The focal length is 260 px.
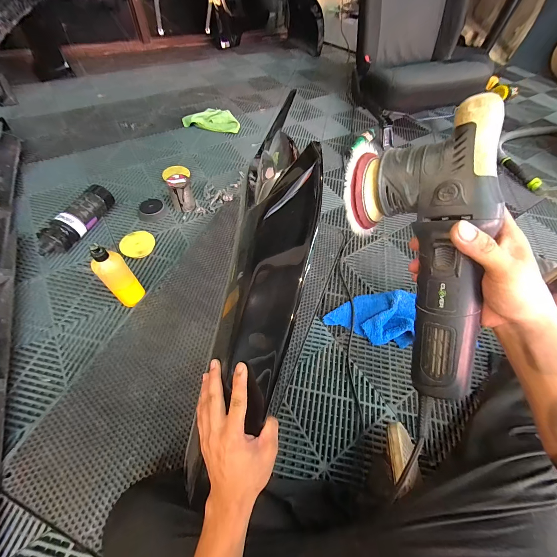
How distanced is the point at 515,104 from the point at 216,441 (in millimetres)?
2246

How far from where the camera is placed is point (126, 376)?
1.941 feet

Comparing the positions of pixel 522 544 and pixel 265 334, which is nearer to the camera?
pixel 265 334

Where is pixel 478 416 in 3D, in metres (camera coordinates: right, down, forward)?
(0.428, 0.295, 0.554)

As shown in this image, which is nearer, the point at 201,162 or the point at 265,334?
the point at 265,334

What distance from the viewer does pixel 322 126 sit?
1.278m

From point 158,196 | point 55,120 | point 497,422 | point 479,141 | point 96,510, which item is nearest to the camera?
point 479,141

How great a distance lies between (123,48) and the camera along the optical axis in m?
1.663

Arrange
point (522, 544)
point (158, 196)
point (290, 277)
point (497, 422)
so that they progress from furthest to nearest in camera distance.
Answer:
point (158, 196), point (497, 422), point (522, 544), point (290, 277)

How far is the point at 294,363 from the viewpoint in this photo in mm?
635

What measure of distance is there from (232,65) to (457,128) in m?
1.858

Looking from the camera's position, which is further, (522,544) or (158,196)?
(158,196)

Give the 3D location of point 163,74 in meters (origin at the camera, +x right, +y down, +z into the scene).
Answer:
(-0.658, -1.165, 1.478)

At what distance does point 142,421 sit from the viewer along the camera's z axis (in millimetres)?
547

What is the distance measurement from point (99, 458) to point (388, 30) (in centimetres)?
191.1

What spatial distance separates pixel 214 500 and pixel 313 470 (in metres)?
0.296

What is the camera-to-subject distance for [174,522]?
1.266 ft

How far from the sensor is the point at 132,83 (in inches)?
55.35

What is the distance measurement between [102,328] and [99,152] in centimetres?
82.8

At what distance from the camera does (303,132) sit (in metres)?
1.205

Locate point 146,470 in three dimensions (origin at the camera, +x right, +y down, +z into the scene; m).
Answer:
(-0.257, 0.374, 0.502)

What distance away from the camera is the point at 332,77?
5.704ft

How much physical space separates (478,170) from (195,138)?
46.96 inches
